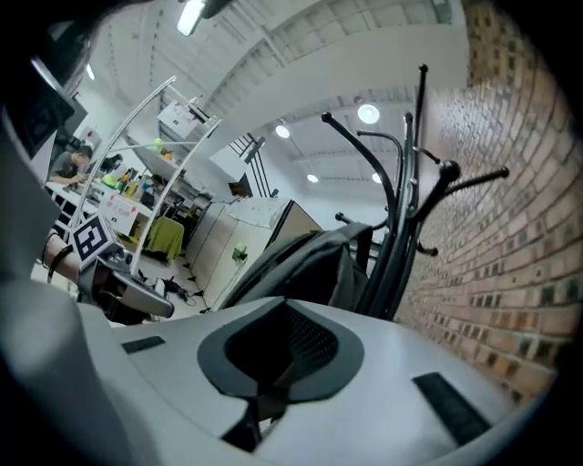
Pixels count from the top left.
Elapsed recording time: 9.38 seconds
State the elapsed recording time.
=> The elapsed recording time is 9.38 seconds.
between point (387,312) and point (182,296) which is further from camera
=> It would be point (182,296).
what is distance of the bag near (309,259) to the camera
=> Somewhere near 17 centimeters.
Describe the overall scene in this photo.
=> This is a wide, distorted view of an indoor workspace with a high white ceiling, bright round lights and a brick wall on the right. A black stand with many curved arms rises near a dark bag, while a cluttered work area with a metal frame is on the left. Pale gripper parts fill the bottom of the view.
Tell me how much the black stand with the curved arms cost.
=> The photo doesn't show what the stand cost, so I can't tell.
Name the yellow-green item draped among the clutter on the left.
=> A piece of fabric, it seems
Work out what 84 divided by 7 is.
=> 84 divided by 7 is 12.
